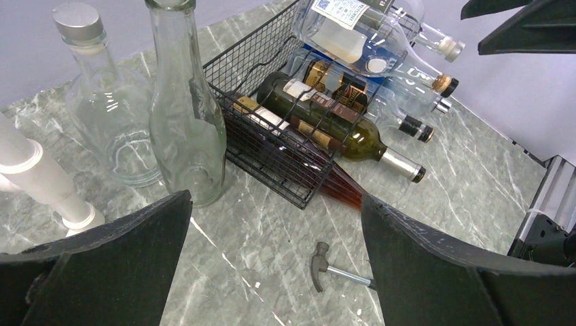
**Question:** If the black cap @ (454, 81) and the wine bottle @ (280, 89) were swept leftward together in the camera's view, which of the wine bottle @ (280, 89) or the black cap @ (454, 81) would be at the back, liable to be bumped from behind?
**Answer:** The black cap.

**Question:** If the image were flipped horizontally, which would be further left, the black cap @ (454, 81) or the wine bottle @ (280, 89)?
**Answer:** The black cap.

